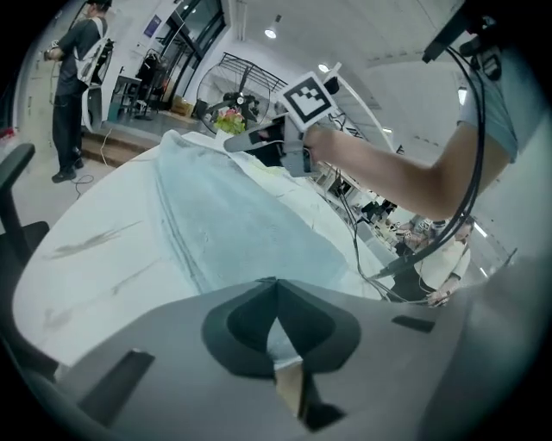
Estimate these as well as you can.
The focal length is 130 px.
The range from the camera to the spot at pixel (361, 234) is 1.58 meters.
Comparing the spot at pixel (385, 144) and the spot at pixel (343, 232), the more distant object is the spot at pixel (385, 144).
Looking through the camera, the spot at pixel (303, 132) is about 0.17 meters away.
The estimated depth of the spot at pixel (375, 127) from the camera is 1.28 meters.
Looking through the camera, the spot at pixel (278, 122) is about 0.17 meters away.
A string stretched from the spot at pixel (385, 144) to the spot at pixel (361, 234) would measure 1.44 meters.
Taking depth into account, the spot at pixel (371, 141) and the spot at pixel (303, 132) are 2.60 meters apart.
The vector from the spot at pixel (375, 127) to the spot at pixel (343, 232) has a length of 1.90 meters.
